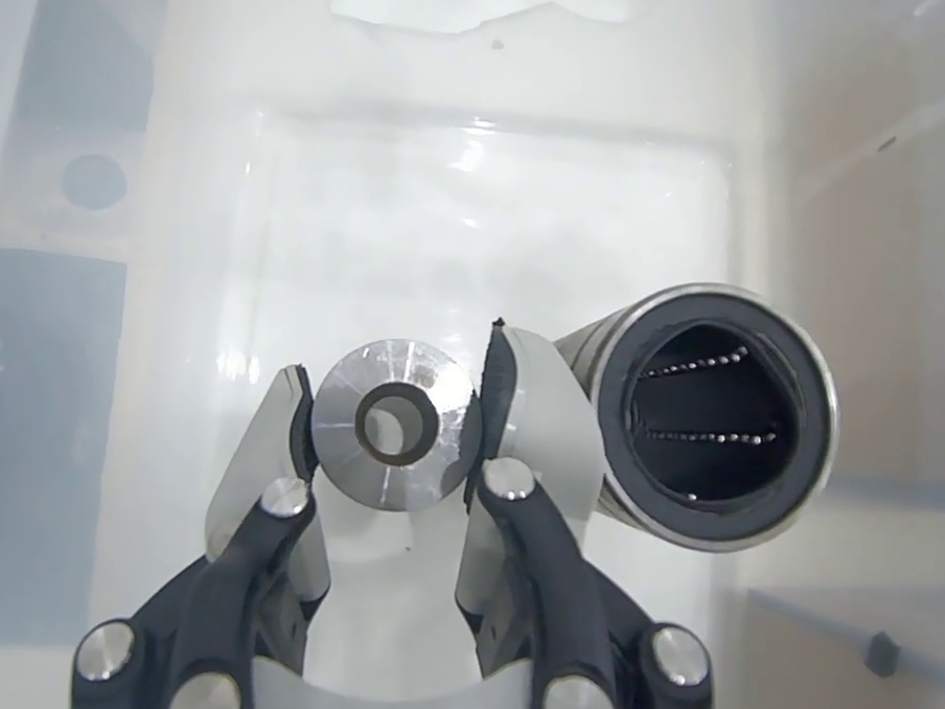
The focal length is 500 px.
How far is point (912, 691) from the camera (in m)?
0.096
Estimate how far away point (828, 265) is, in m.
0.133
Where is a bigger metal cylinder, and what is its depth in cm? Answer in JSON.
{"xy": [712, 398], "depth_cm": 11.4}
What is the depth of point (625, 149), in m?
0.171
